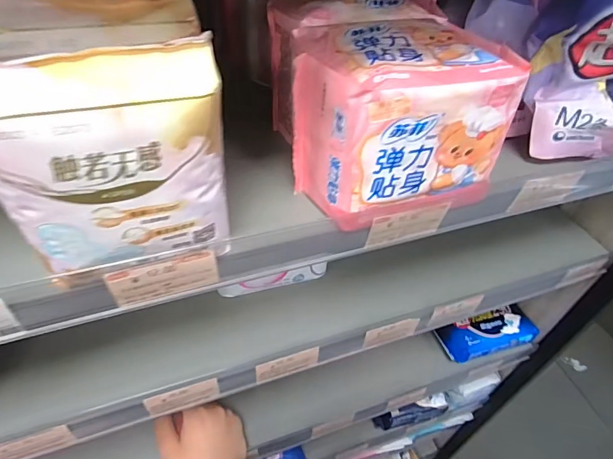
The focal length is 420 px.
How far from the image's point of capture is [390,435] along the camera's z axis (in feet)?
2.138

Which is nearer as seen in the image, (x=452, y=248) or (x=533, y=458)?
(x=452, y=248)

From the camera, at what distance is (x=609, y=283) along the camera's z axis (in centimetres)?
48.6

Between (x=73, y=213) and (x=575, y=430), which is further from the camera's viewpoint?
(x=575, y=430)

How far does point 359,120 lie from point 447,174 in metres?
0.072

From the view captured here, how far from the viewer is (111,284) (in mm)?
216

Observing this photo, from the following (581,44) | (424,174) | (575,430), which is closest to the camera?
(424,174)

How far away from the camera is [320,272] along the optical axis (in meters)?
0.413

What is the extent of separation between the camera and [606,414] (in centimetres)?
164.3

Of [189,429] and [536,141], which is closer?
[536,141]

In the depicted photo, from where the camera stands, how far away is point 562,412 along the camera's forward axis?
175.5 centimetres

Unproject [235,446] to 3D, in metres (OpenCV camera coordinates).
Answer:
(-0.076, 0.232, 0.450)

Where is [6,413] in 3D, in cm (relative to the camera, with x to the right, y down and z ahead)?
(-23.5, 14.5, 33.0)

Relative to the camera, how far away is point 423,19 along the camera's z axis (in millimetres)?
265

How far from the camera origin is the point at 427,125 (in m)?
0.216

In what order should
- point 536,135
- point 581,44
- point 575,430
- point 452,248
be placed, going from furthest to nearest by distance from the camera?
1. point 575,430
2. point 452,248
3. point 536,135
4. point 581,44

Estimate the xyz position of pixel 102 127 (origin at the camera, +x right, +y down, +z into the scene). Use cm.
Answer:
(-7.3, -3.7, 15.2)

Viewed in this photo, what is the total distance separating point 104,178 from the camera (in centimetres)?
16.6

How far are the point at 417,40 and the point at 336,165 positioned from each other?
83 mm

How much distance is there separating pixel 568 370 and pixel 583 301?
1.446m

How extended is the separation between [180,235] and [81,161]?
0.199ft

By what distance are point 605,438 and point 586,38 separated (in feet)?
6.509

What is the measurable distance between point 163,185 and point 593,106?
28.5 cm
